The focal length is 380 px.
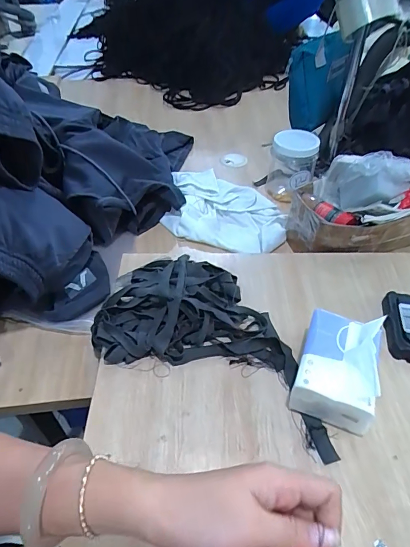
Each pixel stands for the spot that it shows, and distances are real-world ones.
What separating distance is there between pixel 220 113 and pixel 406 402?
3.219 feet

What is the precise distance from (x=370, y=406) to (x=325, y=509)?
0.178 metres

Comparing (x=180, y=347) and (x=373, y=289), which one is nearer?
(x=180, y=347)

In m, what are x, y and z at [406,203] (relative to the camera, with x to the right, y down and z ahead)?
(0.335, -0.116, 0.635)

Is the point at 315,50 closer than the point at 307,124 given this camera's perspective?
Yes

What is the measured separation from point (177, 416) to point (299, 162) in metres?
0.561

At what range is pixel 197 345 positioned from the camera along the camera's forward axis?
0.508m

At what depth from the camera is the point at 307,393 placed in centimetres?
42.1

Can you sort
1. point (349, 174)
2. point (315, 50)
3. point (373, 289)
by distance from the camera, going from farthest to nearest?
point (315, 50) → point (349, 174) → point (373, 289)

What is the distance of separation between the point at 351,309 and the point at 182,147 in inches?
23.97

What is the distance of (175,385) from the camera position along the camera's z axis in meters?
0.474

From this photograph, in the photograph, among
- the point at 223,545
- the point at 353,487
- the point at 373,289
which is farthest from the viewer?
the point at 373,289

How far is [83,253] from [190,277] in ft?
0.608

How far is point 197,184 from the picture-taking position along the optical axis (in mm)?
781

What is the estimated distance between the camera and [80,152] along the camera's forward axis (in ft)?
2.290

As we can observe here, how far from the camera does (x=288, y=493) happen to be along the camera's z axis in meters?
0.247

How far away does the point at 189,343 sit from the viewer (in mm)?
510

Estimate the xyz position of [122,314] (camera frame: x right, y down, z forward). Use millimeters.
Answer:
(-112, 56, 522)

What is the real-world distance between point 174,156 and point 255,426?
2.360 feet

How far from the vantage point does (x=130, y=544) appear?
360 millimetres

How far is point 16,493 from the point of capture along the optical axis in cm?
25.7

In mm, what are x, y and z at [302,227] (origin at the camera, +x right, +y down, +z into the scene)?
(174, -82, 682)

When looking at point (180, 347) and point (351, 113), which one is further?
point (351, 113)
